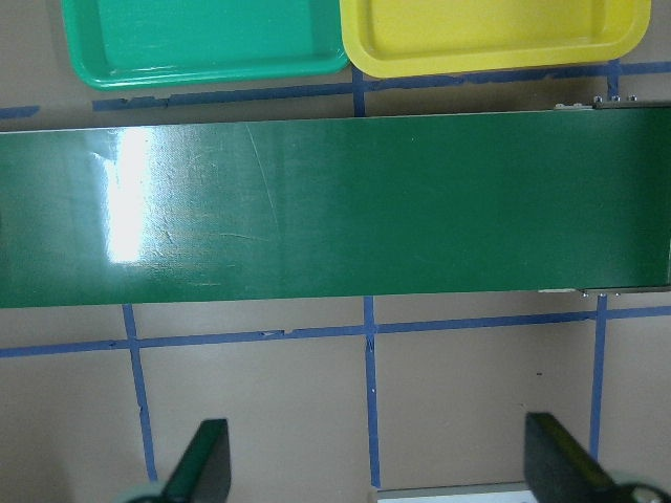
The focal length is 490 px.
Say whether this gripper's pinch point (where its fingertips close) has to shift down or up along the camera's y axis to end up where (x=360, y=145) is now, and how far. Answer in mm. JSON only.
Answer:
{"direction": "up", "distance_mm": 144}

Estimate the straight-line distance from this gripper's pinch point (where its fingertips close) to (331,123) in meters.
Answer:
0.28

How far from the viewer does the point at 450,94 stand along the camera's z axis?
1.487 ft

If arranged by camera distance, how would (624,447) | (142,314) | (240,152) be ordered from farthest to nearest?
(624,447) > (142,314) > (240,152)

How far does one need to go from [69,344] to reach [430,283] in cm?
37.6

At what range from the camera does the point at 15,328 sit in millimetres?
504

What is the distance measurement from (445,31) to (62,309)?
0.46 m

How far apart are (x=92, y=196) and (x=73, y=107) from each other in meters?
0.11

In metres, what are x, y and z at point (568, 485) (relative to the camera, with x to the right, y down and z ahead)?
(0.056, 0.057, 0.117)

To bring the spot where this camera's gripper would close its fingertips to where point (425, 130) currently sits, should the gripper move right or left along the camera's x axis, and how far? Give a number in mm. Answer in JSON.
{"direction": "right", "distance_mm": 58}

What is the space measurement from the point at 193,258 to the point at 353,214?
5.56 inches

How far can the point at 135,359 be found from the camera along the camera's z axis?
512 millimetres

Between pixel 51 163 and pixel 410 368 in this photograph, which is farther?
pixel 410 368

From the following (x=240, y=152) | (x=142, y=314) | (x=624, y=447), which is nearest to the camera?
(x=240, y=152)

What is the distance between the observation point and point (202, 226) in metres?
0.41

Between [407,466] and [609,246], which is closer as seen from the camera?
[609,246]

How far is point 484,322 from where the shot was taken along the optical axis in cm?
50.2

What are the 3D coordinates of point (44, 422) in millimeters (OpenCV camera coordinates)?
(-319, 187, 528)

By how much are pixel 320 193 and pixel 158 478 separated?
38.2 cm

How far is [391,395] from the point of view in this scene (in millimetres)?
521

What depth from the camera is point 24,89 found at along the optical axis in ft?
1.48

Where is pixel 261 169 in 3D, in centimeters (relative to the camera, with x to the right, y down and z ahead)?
(-6.2, -6.8, 39.9)

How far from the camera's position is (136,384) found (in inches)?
20.40

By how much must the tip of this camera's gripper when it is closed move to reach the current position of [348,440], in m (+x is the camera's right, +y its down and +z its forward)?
(0.000, 0.149, 0.373)

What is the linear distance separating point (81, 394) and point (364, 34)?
0.46 m

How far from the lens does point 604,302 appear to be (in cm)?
49.8

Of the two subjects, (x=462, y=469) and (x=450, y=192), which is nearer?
(x=450, y=192)
